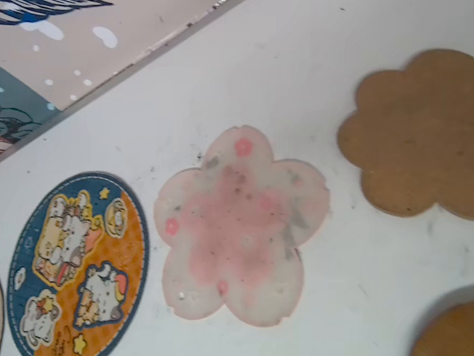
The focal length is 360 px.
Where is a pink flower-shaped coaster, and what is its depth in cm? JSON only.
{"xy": [239, 209], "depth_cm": 29.8}
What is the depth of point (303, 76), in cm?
30.9
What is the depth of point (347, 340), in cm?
24.2
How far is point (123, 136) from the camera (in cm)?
37.8
